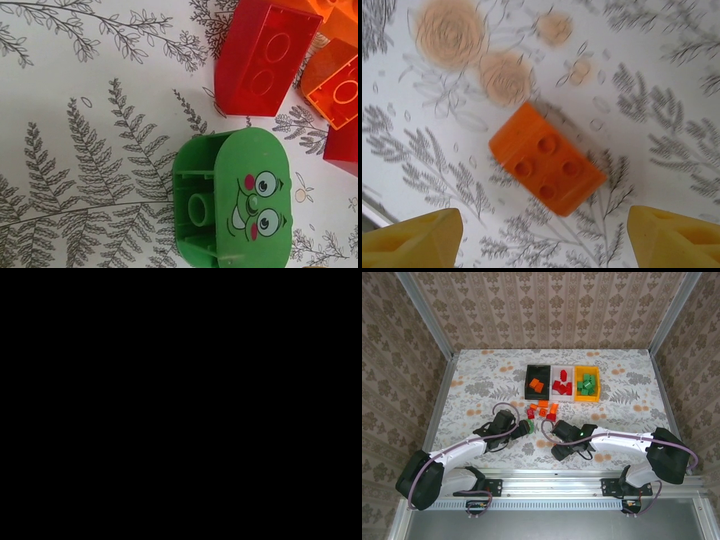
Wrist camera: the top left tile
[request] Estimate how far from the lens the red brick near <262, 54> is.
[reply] around 0.131 m
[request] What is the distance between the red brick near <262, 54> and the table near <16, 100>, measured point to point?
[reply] around 0.102 m
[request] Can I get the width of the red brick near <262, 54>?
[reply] around 0.037 m
